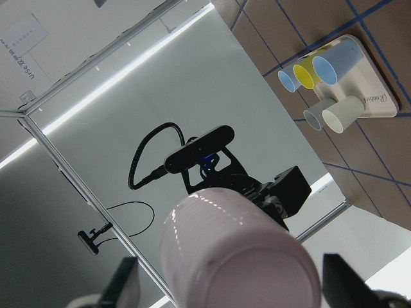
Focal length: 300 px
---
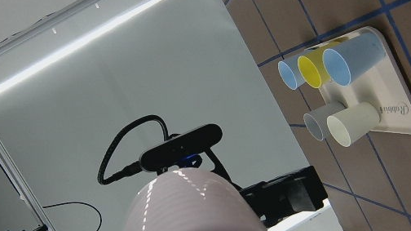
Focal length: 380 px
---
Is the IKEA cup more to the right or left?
right
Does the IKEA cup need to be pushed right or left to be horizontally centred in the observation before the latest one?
left
